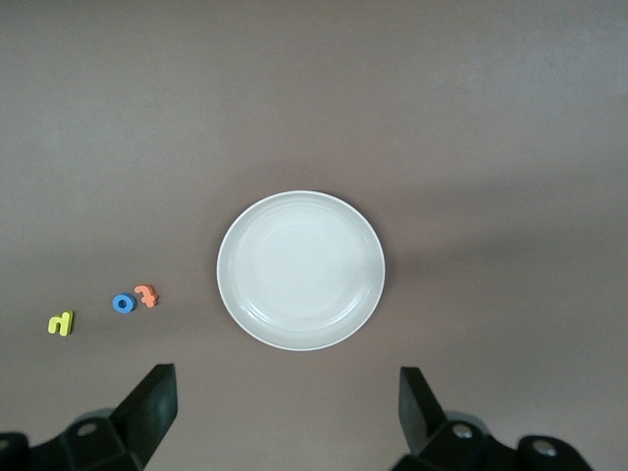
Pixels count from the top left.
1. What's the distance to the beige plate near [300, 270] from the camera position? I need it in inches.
18.5 in.
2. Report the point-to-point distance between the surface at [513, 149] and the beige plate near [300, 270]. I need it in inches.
11.5 in.
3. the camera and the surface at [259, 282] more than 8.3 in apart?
Yes.
